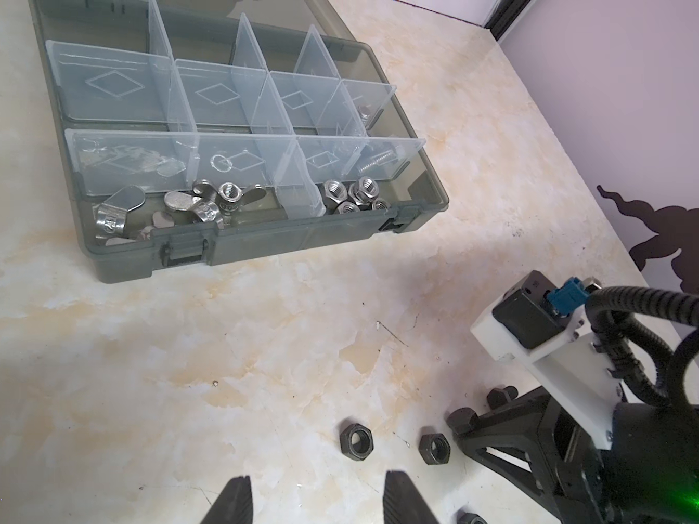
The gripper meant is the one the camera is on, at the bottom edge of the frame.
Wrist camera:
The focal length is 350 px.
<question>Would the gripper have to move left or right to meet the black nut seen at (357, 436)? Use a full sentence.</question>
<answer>To bring the tool in line with the black nut seen at (357, 436), nudge it right.</answer>
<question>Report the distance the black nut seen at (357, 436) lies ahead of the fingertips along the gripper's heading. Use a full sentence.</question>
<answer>Along where the gripper points, the separation between its tips and the black nut seen at (357, 436) is 4.8 in.</answer>
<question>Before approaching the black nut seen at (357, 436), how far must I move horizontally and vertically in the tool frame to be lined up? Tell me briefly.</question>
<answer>It's 1.3 in right and 4.3 in down.</answer>
